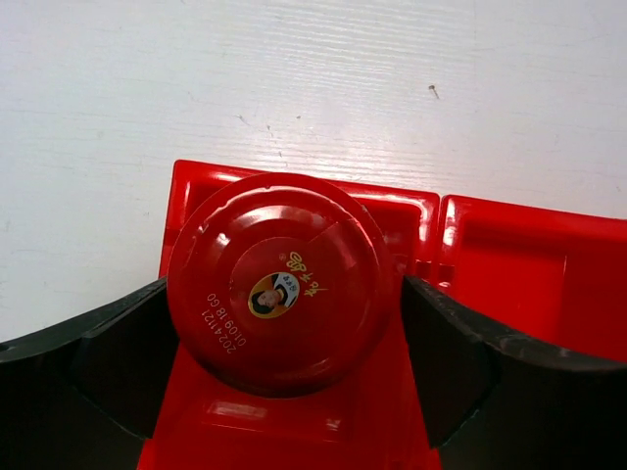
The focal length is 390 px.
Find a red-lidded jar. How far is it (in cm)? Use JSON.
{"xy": [281, 301], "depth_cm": 11.1}
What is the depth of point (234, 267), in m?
0.111
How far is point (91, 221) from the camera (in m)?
0.248
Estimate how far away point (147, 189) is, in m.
0.248
